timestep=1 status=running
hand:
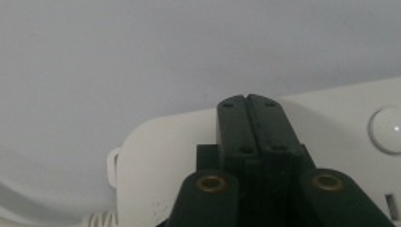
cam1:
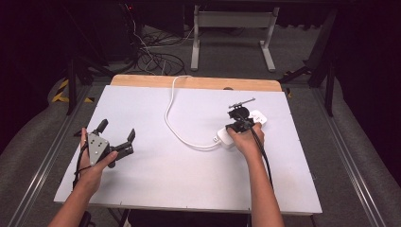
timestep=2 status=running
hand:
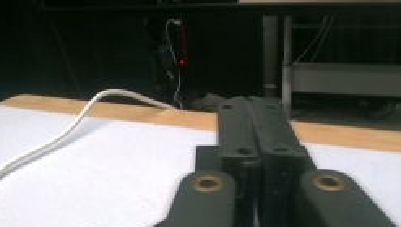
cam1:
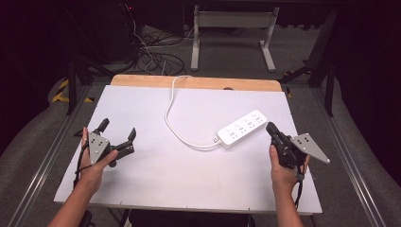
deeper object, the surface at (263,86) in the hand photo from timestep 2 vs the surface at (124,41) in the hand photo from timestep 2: surface at (263,86) in the hand photo from timestep 2
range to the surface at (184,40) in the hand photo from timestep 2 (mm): 2323
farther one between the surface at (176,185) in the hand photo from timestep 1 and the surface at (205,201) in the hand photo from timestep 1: surface at (176,185) in the hand photo from timestep 1
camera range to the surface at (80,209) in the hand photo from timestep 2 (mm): 345
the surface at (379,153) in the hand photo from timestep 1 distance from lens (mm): 109
